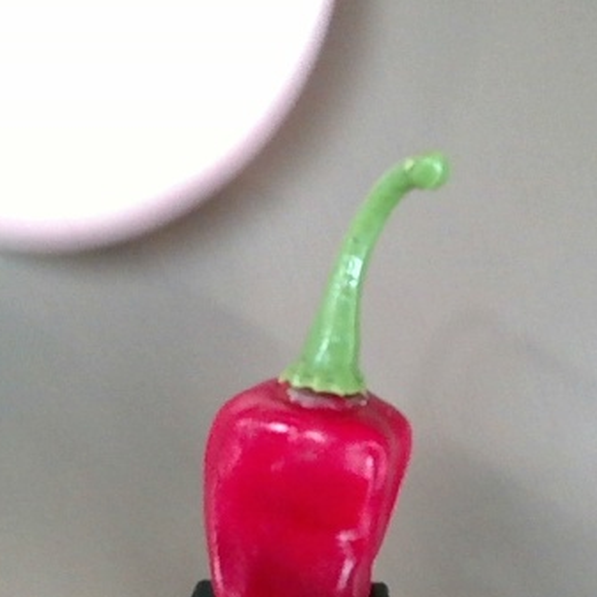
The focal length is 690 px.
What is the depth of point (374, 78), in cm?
23.4
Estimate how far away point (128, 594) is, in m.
0.257
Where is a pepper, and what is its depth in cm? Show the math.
Position in the image: (305, 452)
Opposite edges: (206, 465), (397, 489)
Size in pixels = √((397 − 206)² + (489 − 465)²) = 193 px
True size ≈ 3.5 cm
Distance from the camera = focal length × true size / size in pixels = 690 × 3.5 / 193 = 12.5 cm
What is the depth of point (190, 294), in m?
0.245
